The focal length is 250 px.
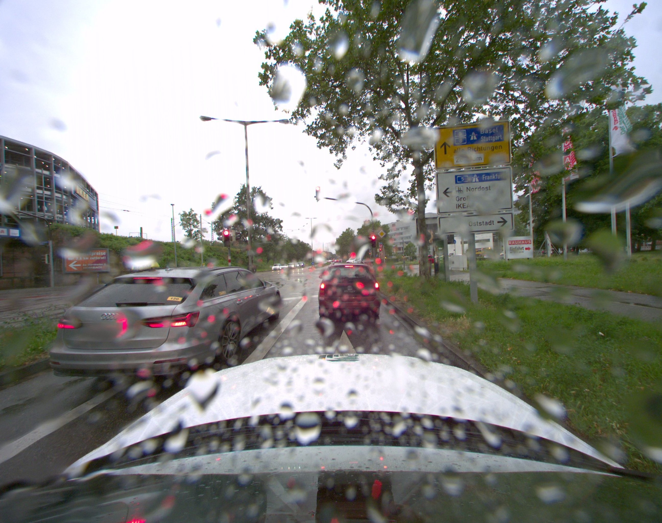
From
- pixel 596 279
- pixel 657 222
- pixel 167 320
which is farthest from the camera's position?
pixel 596 279

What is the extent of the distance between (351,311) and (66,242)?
127 ft

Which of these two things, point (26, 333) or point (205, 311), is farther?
point (26, 333)

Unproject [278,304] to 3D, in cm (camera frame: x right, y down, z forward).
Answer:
(-158, 119, 678)

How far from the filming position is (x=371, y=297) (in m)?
6.20

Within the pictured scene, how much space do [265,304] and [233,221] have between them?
58100 mm

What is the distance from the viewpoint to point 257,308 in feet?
16.5

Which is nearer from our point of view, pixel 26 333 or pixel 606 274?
pixel 26 333

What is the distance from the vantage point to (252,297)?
4830mm

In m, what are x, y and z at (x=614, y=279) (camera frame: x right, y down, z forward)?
(10.83, 0.76, 9.62)

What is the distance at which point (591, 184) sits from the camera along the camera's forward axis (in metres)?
30.8

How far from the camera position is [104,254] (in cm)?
3016

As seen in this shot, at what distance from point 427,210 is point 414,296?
9.70ft

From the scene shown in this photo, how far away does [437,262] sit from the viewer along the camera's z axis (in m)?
6.95

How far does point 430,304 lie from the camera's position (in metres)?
6.79

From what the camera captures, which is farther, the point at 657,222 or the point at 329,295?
the point at 657,222

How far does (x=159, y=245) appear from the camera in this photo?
4362 centimetres

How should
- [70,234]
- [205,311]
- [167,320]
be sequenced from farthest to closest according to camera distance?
1. [70,234]
2. [205,311]
3. [167,320]

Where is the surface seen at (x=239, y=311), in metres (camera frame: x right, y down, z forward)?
(-2.76, 1.47, 7.14)

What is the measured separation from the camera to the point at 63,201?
198 feet

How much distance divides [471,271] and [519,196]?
14327 millimetres

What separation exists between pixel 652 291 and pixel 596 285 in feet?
5.60

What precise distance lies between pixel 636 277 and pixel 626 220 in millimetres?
33868
